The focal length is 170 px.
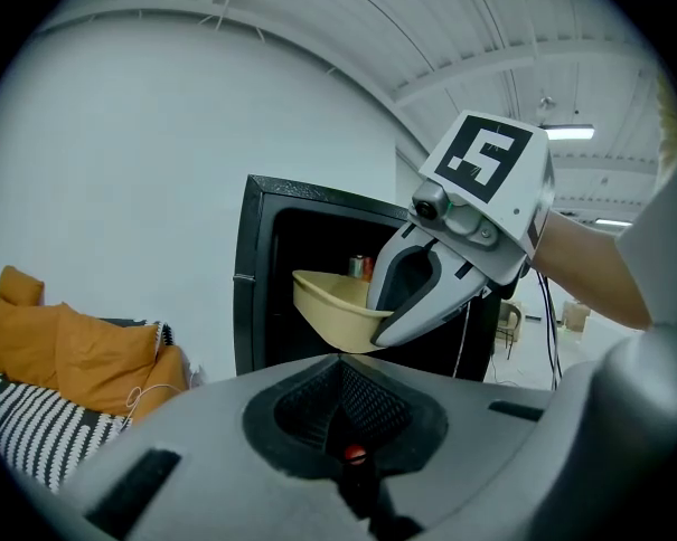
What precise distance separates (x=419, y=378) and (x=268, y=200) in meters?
0.191

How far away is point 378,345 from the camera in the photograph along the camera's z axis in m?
0.140

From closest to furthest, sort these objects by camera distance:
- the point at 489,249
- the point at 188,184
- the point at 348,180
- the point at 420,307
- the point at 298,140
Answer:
the point at 489,249, the point at 420,307, the point at 188,184, the point at 298,140, the point at 348,180

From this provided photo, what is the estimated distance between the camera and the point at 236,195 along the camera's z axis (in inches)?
28.55

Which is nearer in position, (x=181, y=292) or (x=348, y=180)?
(x=181, y=292)

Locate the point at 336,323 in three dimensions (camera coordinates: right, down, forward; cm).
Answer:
(-0.2, 4.8, 14.6)

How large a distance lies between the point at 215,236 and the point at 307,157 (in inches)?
28.54

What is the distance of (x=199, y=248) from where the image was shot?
2.117ft

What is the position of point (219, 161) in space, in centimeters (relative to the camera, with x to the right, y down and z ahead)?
(-58.8, -54.8, 65.0)

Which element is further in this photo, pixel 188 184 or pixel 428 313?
pixel 188 184

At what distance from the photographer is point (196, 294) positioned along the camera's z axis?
64.5cm

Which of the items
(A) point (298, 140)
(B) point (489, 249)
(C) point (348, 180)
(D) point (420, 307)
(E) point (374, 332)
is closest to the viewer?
(B) point (489, 249)

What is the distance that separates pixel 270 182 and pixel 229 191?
0.775m

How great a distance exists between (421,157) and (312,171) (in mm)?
1797

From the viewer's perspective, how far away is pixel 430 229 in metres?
0.134

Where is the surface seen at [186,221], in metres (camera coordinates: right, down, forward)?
(-0.692, -0.226, 0.596)

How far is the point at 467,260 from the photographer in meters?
0.107

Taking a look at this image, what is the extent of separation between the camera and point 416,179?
2.160 metres

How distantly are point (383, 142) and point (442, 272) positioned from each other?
5.988 ft

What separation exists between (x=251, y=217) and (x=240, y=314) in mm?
100

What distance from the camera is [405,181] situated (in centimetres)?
195.7

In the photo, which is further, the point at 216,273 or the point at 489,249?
the point at 216,273

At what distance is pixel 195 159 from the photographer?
572mm
